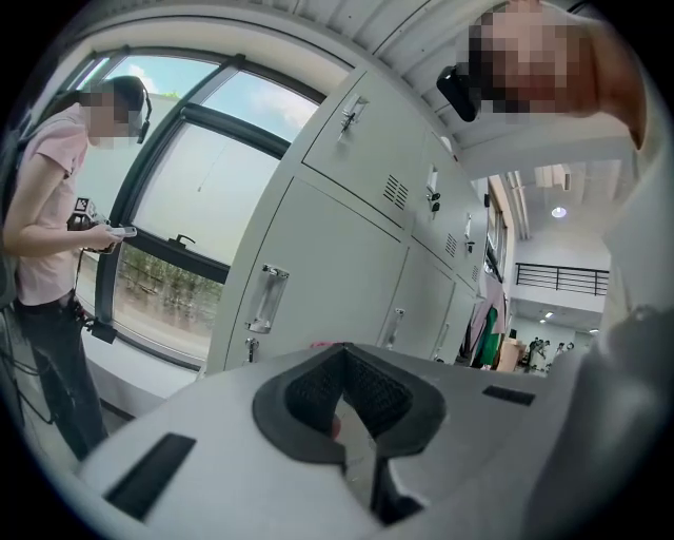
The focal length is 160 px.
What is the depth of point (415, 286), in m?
0.384
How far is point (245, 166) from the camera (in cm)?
68.3
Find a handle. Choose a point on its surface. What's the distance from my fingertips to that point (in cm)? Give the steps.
Where the fingertips would meet: pixel (349, 341), depth: about 11.0 cm
Handle: pixel (272, 280), depth: about 22.9 cm
Forward = object depth - fingertip depth = 22.9 - 11.0 = 11.9 cm
Right of the fingertips: about -10.7 cm
Down from the fingertips: about -3.6 cm
Total distance = sqrt(forward^2 + right^2 + down^2) = sqrt(11.9^2 + (-10.7)^2 + (-3.6)^2) = 16.4 cm
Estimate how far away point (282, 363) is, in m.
0.080
